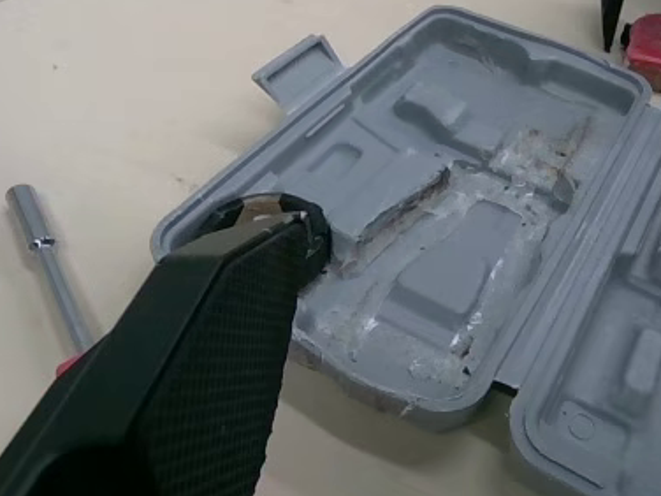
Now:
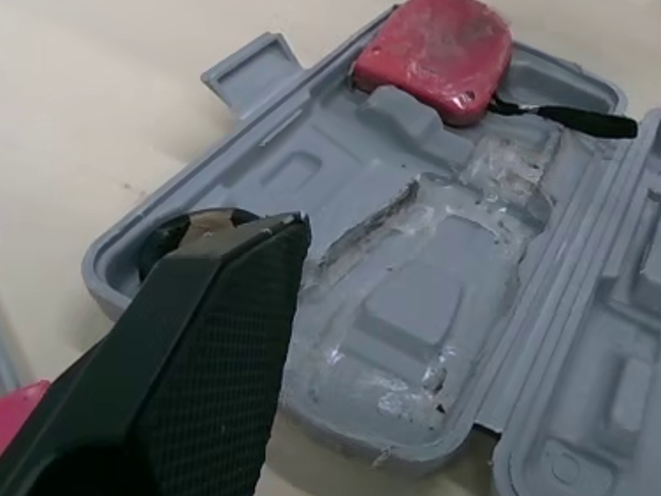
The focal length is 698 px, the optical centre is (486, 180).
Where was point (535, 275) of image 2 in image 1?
[556, 252]
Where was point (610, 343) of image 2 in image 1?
[627, 315]
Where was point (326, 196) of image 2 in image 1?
[365, 182]
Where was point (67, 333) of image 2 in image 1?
hidden
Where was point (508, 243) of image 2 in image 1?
[535, 225]
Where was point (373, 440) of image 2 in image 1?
[403, 395]
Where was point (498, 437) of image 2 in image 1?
[514, 393]
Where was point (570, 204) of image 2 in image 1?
[591, 188]
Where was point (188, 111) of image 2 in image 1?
[240, 107]
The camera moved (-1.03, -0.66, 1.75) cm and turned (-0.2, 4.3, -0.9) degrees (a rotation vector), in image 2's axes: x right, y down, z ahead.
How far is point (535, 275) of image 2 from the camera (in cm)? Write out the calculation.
Same point in image 1: (556, 252)
Lens distortion: small
Without the rotation = (556, 252) rotated by (0.2, -4.3, 0.9) degrees = (502, 250)
Shift in x = 502 − 535 = -33 px
Pixels from centre = 502 − 486 = 16 px
Depth = (focal length × move right − pixels from centre × move ahead) / shift = (698 × (-1.03) − 16 × 1.75) / (-33) = (-718.94 − 28) / (-33) = -746.94 / (-33) = 22.6 cm
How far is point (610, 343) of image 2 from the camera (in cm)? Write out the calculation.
Same point in image 1: (627, 315)
Lens distortion: small
Without the rotation = (627, 315) rotated by (0.2, -4.3, 0.9) degrees = (571, 313)
Shift in x = 571 − 610 = -39 px
Pixels from centre = 571 − 486 = 85 px
Depth = (focal length × move right − pixels from centre × move ahead) / shift = (698 × (-1.03) − 85 × 1.75) / (-39) = (-718.94 − 148.75) / (-39) = -867.69 / (-39) = 22.2 cm
